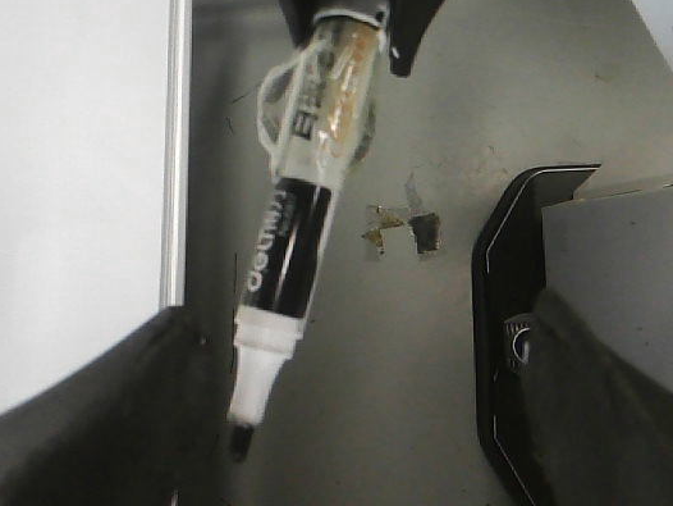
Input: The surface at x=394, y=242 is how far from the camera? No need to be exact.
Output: Seen from the camera, the surface at x=394, y=242 lies at a depth of 105 centimeters.
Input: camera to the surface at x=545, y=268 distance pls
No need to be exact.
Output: In camera coordinates, the surface at x=545, y=268 has a depth of 85 centimeters.
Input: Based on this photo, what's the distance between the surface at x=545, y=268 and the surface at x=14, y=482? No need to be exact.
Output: The surface at x=545, y=268 and the surface at x=14, y=482 sit about 84 centimeters from each other.
